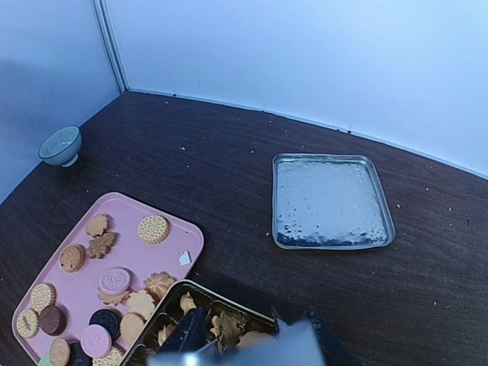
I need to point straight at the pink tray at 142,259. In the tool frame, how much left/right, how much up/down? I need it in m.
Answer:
Left by 0.151 meters; down by 0.150 meters.
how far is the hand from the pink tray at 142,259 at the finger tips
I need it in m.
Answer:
~0.292 meters.
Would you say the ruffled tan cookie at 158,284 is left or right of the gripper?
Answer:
Left.
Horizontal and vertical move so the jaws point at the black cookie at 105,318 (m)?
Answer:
Left by 0.183 meters; down by 0.179 meters.
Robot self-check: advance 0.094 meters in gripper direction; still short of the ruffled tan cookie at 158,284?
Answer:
Yes.
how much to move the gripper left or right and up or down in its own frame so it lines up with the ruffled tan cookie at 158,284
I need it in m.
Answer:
Left by 0.118 meters; down by 0.156 meters.
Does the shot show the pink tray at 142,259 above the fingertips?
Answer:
Yes.
